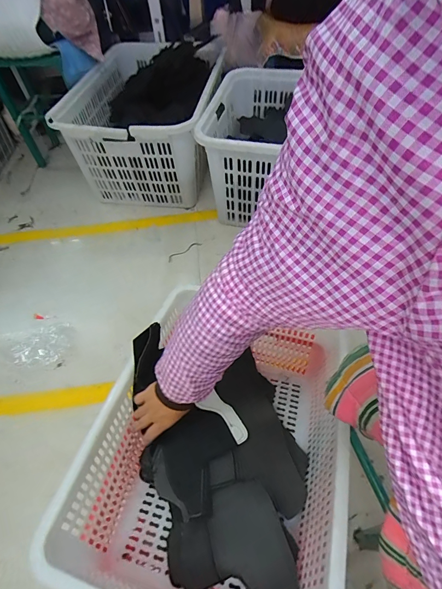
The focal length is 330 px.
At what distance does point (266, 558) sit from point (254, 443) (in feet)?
0.649

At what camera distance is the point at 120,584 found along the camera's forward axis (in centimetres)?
56.8

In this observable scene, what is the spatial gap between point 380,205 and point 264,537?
658mm

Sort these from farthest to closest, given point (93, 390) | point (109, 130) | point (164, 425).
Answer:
1. point (109, 130)
2. point (93, 390)
3. point (164, 425)

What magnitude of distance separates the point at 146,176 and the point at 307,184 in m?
1.266

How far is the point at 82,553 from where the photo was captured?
0.604 m

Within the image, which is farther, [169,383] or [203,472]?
[203,472]

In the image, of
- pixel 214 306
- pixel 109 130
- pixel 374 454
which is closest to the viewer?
pixel 214 306

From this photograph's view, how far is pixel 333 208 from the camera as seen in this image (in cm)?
21.3

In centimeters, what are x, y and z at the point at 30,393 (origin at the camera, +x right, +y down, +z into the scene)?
(-58.2, 30.3, 100.7)

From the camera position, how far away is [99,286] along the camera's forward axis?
4.061ft

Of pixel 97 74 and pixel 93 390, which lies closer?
pixel 93 390

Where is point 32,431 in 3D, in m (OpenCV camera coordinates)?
(-0.534, 0.389, 0.931)

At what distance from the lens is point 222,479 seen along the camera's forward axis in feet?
2.161

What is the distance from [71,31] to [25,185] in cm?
77.3

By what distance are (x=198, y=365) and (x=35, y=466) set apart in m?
0.733

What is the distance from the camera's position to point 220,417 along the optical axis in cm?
71.9

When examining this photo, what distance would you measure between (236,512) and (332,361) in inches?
14.05

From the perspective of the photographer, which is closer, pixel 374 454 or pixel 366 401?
pixel 366 401

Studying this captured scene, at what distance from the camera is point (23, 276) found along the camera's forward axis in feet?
4.821

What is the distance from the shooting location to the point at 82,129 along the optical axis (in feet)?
3.961

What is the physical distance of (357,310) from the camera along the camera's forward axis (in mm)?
244

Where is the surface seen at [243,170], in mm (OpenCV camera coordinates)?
(78, -426, 1127)
